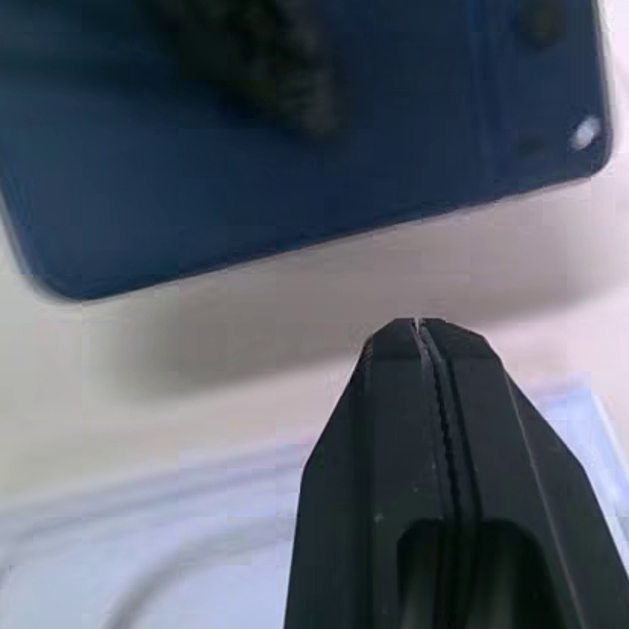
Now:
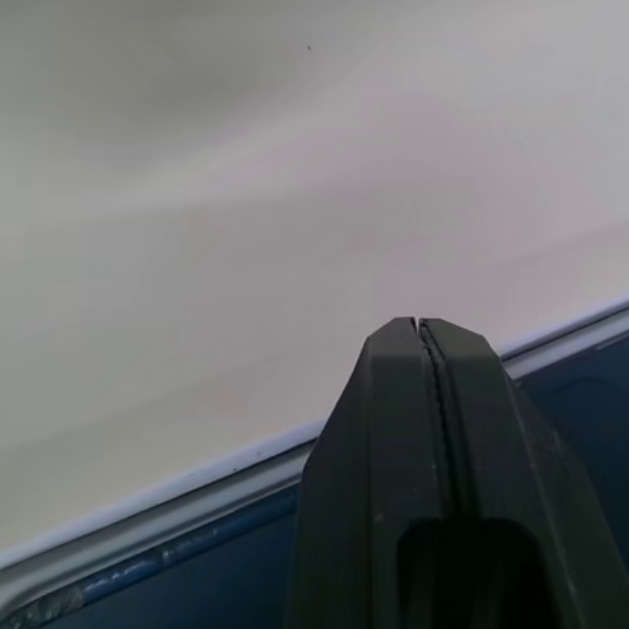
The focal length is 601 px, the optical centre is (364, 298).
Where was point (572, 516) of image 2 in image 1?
on the gripper
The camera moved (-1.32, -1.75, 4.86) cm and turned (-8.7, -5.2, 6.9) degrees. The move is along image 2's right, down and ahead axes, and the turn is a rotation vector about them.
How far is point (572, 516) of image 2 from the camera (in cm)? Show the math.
Same point in image 1: it moves with the camera, so can't triangulate
Depth ≈ 6.1 cm
